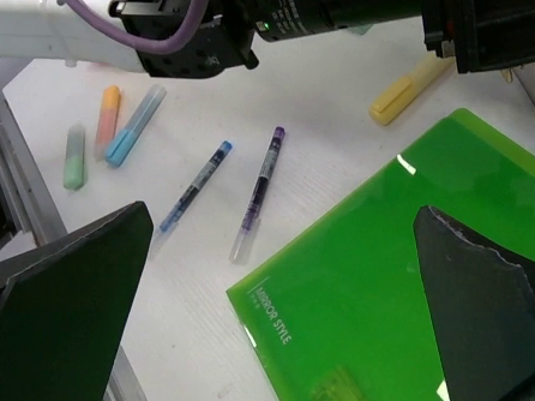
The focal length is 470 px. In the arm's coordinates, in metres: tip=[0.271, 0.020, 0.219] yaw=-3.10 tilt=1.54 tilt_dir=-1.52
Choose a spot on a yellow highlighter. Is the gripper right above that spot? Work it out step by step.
Yellow highlighter: at (392, 101)
Where the gripper would land: (421, 367)
Offset right in the picture ≈ 0.010 m (measured in the arm's xy plane; from this camera angle, the point appears left of the landing spot)
Offset up in the picture ≈ 0.216 m
Picture right, in the arm's axes = (cos(yaw), sin(yaw)) = (cos(-3.10), sin(-3.10)) = (-0.999, -0.042)
Picture up, in the arm's axes = (-sin(yaw), cos(yaw)) = (0.042, -0.999)
Move = offset right * picture right + offset up * picture up = 0.010 * (-0.999, -0.042) + 0.216 * (0.042, -0.999) = (-0.001, -0.216) m
Target = tip + move = (0.271, 0.020) + (-0.001, -0.216) = (0.270, -0.196) m
Distance to move = sqrt((-0.001)^2 + (-0.216)^2) = 0.216 m
Lined up (within 0.02 m)? 0.216 >= 0.02, so no
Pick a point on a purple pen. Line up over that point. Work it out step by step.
Purple pen: at (241, 249)
Where the gripper would land: (421, 367)
Offset right in the picture ≈ -0.144 m
Offset up in the picture ≈ 0.116 m
Picture right, in the arm's axes = (cos(yaw), sin(yaw)) = (cos(-3.10), sin(-3.10)) = (-0.999, -0.042)
Picture up, in the arm's axes = (-sin(yaw), cos(yaw)) = (0.042, -0.999)
Move = offset right * picture right + offset up * picture up = -0.144 * (-0.999, -0.042) + 0.116 * (0.042, -0.999) = (0.149, -0.110) m
Target = tip + move = (0.271, 0.020) + (0.149, -0.110) = (0.420, -0.090) m
Distance to move = sqrt(0.149^2 + (-0.110)^2) = 0.185 m
Lined up already (within 0.02 m)? 0.185 >= 0.02, so no
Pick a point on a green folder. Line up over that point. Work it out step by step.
Green folder: at (334, 313)
Where the gripper would land: (421, 367)
Offset right in the picture ≈ -0.058 m
Offset up in the picture ≈ 0.043 m
Picture right, in the arm's axes = (cos(yaw), sin(yaw)) = (cos(-3.10), sin(-3.10)) = (-0.999, -0.042)
Picture up, in the arm's axes = (-sin(yaw), cos(yaw)) = (0.042, -0.999)
Move = offset right * picture right + offset up * picture up = -0.058 * (-0.999, -0.042) + 0.043 * (0.042, -0.999) = (0.060, -0.041) m
Target = tip + move = (0.271, 0.020) + (0.060, -0.041) = (0.331, -0.021) m
Distance to move = sqrt(0.060^2 + (-0.041)^2) = 0.073 m
Lined up already (within 0.02 m)? 0.073 >= 0.02, so no
